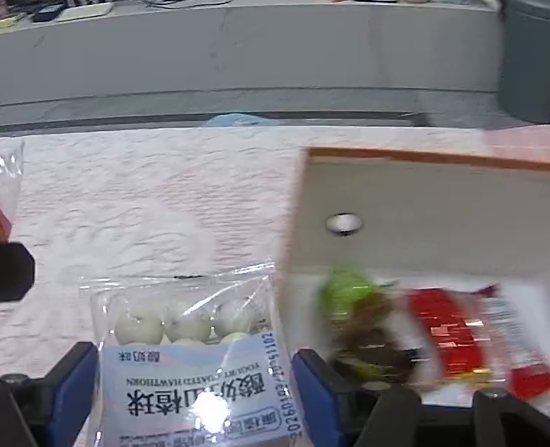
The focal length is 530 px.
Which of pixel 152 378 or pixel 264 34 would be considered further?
pixel 264 34

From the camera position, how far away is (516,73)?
1555 millimetres

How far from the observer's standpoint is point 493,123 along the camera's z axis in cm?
158.4

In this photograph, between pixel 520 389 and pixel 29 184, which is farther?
pixel 29 184

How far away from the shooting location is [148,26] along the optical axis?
1.699m

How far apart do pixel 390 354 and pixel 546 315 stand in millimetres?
152

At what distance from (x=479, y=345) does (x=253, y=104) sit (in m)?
1.477

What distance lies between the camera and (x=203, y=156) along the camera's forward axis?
2.043 feet

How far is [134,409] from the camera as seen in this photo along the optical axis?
12.6 centimetres

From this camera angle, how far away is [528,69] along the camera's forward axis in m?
1.507

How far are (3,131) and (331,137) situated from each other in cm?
149.8

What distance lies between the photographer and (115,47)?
1743 mm

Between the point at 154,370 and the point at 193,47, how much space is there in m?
1.738

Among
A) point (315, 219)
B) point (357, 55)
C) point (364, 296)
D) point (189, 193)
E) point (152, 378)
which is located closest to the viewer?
point (152, 378)

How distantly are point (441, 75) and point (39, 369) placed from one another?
166.5cm

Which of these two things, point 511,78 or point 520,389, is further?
point 511,78

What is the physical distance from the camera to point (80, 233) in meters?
0.514

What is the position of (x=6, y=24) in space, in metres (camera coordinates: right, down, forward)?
(-1.000, -0.770, 1.782)

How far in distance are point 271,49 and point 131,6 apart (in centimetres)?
52.3

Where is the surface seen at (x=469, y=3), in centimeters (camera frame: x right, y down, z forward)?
(66.5, -71.7, 161.1)

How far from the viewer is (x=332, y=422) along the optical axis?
10.3 centimetres

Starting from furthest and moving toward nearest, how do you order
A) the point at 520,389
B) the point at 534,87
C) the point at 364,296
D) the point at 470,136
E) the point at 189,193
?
the point at 534,87, the point at 470,136, the point at 189,193, the point at 364,296, the point at 520,389

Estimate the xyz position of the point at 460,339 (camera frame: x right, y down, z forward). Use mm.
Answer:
(130, 79, 354)
